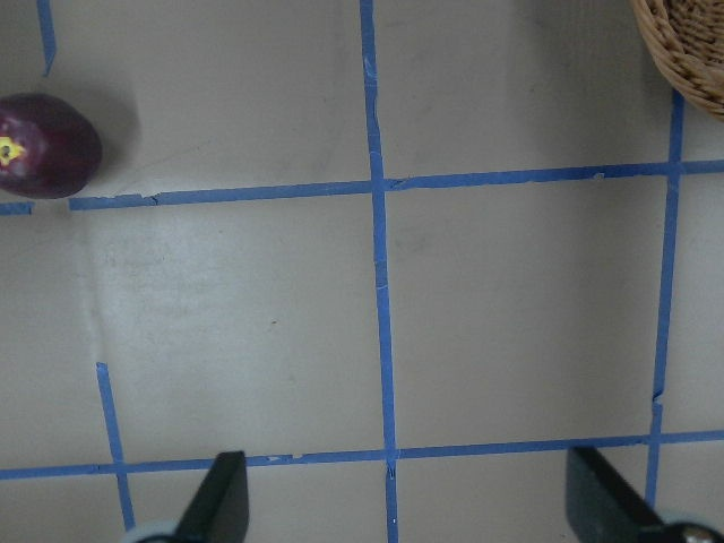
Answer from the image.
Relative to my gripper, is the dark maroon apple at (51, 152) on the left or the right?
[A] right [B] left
[B] left

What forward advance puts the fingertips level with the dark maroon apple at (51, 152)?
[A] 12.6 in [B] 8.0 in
[B] 8.0 in

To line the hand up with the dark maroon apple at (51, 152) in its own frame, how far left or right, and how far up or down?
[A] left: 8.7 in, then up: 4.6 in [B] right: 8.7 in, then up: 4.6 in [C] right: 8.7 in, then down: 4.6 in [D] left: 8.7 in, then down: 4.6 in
[A] left: 8.7 in, then up: 4.6 in

